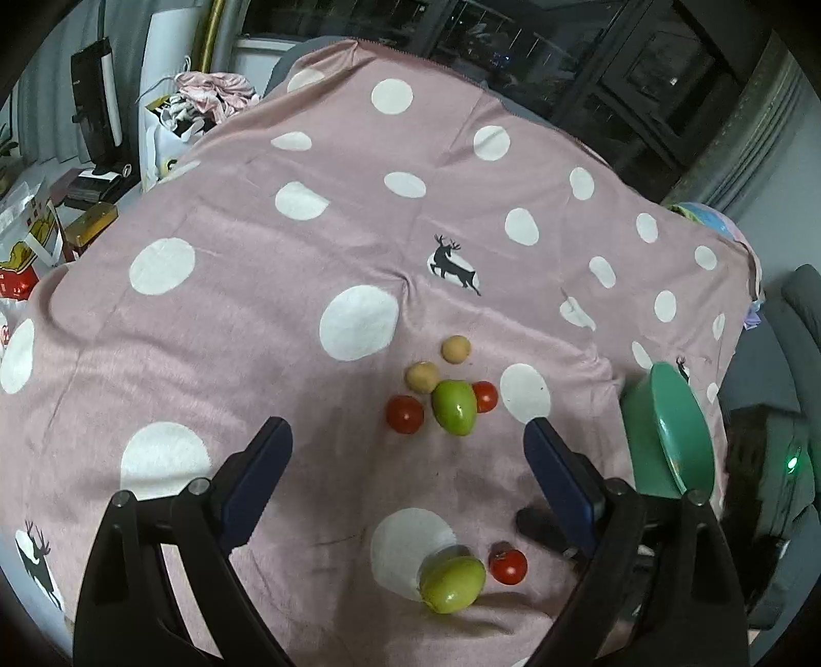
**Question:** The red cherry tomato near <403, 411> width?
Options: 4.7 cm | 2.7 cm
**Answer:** 2.7 cm

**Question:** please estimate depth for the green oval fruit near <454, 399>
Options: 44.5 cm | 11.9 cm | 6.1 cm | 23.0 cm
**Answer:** 23.0 cm

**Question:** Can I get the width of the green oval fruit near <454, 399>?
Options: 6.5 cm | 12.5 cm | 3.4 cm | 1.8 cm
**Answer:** 3.4 cm

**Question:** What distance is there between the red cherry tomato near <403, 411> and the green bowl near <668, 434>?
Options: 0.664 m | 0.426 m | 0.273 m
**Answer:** 0.273 m

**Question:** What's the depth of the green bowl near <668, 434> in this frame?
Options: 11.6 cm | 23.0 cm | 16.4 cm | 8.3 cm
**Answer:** 23.0 cm

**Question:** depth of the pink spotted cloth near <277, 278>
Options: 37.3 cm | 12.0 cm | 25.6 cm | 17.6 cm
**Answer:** 25.6 cm

